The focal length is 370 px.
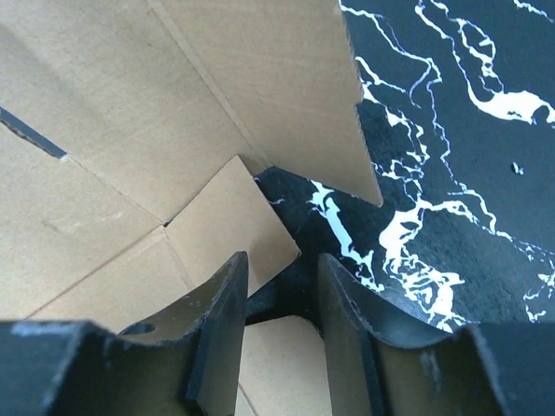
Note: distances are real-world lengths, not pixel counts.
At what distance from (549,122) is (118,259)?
21.6 cm

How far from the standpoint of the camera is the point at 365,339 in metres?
0.07

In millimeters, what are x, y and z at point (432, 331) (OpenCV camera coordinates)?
(32, 25, 73)

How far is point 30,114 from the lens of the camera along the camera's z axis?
0.384ft

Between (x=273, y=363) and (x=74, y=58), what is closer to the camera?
(x=74, y=58)

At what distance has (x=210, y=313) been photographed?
0.282 ft

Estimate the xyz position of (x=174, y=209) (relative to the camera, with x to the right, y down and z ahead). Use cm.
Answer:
(-4.9, 0.1, 17.5)

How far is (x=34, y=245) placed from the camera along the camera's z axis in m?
0.15

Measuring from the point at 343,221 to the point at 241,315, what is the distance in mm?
74

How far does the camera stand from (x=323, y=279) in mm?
130

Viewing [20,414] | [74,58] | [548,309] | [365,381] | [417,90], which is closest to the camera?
[20,414]

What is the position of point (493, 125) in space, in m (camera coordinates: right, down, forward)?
(0.102, -0.039, 0.170)

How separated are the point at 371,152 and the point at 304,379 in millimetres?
110

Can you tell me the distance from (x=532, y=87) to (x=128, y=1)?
6.90 inches

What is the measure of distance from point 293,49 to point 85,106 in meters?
0.07

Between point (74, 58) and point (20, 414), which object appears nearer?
point (20, 414)

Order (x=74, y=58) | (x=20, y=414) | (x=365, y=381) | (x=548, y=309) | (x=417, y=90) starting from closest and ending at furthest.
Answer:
(x=20, y=414)
(x=365, y=381)
(x=74, y=58)
(x=548, y=309)
(x=417, y=90)

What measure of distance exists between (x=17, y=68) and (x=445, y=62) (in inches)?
6.93

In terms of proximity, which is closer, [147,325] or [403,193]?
[147,325]

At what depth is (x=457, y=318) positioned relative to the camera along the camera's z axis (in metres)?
0.16

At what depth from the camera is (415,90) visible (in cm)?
17.8

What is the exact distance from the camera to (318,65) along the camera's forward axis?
0.09 metres

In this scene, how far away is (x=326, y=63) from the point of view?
9.2 centimetres
